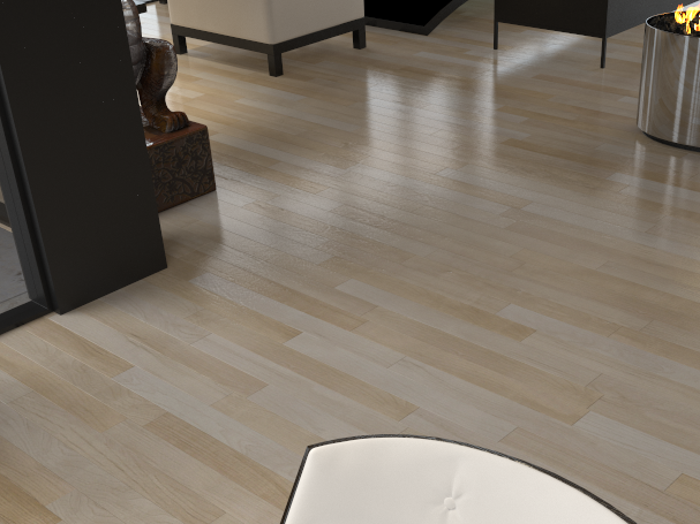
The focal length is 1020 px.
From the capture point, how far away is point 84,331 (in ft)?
11.9

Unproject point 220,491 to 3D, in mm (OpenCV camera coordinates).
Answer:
(-355, 629, 2755)

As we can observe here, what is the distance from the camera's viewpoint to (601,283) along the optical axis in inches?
146

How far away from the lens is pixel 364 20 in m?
7.39

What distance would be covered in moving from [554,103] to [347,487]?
13.8 ft

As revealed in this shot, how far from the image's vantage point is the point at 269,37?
6.28 metres

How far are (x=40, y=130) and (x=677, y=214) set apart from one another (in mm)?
2506

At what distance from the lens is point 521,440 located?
2878mm

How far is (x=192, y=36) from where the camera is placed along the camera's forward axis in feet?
22.3

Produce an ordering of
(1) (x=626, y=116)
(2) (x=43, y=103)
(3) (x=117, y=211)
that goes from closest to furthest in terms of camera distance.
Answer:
(2) (x=43, y=103) < (3) (x=117, y=211) < (1) (x=626, y=116)

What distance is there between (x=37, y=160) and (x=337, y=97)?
2.67m

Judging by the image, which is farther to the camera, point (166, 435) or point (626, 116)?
point (626, 116)

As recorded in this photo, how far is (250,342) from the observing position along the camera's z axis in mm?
3479

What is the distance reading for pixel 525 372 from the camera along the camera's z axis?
320 cm

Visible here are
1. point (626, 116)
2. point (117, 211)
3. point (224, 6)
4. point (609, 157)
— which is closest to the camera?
point (117, 211)

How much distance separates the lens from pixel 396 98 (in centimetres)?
585

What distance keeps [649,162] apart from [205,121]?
2.38 meters

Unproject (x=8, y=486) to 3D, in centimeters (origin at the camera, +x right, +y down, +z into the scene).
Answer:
(-96, 63, 283)

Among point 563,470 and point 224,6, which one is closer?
point 563,470

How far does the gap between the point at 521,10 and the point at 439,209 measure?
2.48 m

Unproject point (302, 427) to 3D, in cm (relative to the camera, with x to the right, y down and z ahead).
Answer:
(-14, 49, 301)

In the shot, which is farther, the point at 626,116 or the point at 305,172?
the point at 626,116

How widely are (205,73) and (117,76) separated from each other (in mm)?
2921
